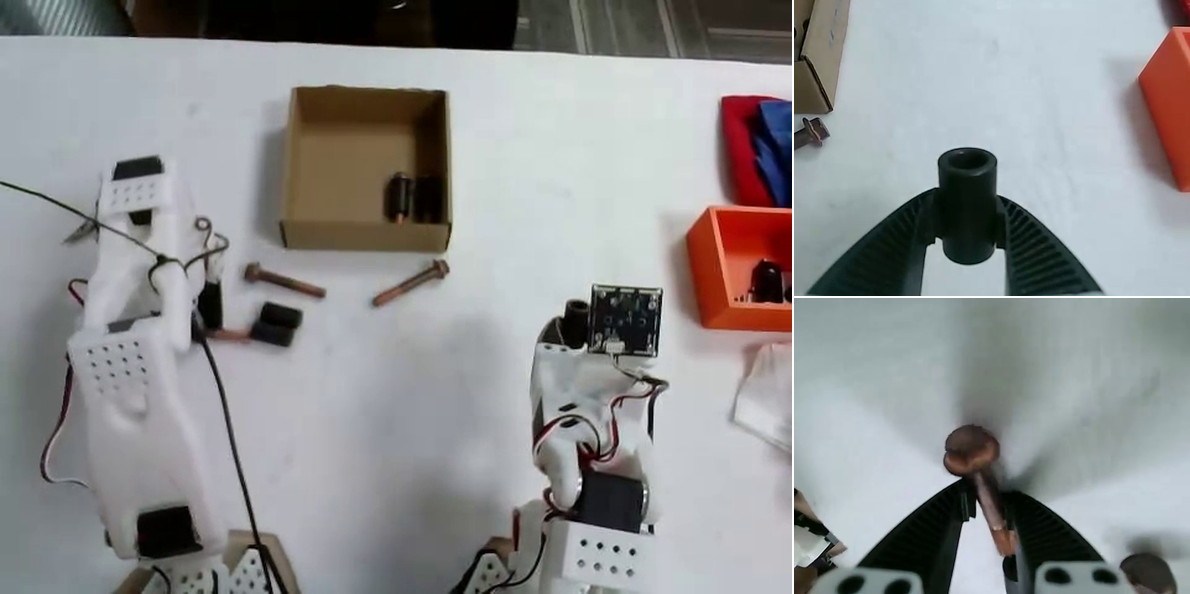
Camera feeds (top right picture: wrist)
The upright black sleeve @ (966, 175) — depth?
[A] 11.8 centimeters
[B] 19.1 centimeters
[A] 11.8 centimeters
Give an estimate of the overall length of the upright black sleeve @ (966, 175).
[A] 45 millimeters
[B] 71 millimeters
[A] 45 millimeters
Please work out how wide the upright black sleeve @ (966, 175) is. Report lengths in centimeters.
2.1 centimeters
